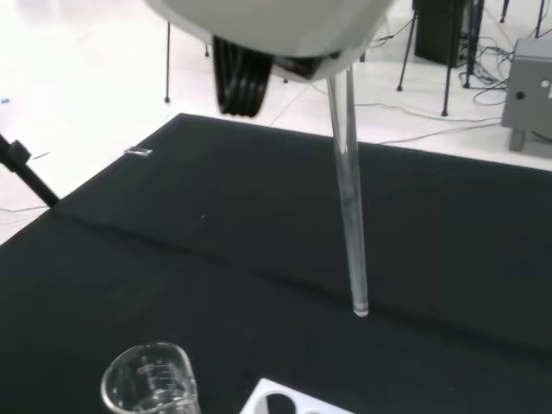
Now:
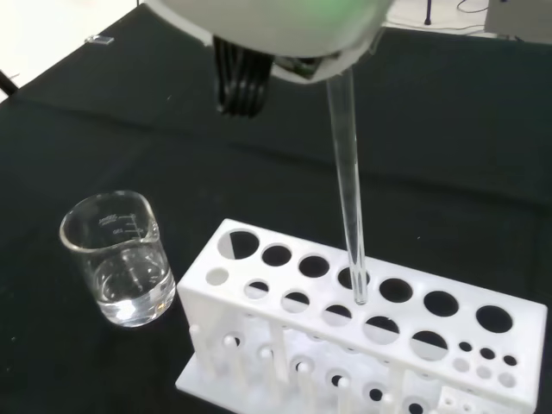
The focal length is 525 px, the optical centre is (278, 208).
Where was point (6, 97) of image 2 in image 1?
[47, 208]
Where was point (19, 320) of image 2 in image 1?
out of view
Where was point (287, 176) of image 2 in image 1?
[317, 309]
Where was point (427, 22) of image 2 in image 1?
[444, 114]
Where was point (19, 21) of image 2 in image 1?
[53, 100]
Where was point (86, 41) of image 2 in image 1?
[125, 152]
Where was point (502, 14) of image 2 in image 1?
[520, 109]
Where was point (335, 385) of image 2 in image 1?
out of view
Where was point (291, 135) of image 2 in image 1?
[320, 263]
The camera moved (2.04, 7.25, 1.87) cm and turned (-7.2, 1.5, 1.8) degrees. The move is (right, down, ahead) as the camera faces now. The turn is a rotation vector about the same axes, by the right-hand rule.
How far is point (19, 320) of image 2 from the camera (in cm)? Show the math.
Same point in image 1: out of view, so can't triangulate
Depth by eye ≈ 46.2 cm
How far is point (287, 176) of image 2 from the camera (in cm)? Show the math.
Same point in image 1: (317, 309)
Lens distortion: small
Without the rotation = (317, 309) rotated by (7.2, -1.5, -1.8) degrees = (305, 241)
Shift in y = 241 − 176 = 65 px
Pixels from centre = 241 − 208 = 33 px
Depth = (focal length × move down − pixels from centre × move ahead) / shift = (525 × 7.25 − 33 × 1.87) / 65 = (3806.25 − 61.71) / 65 = 3744.54 / 65 = 57.6 cm
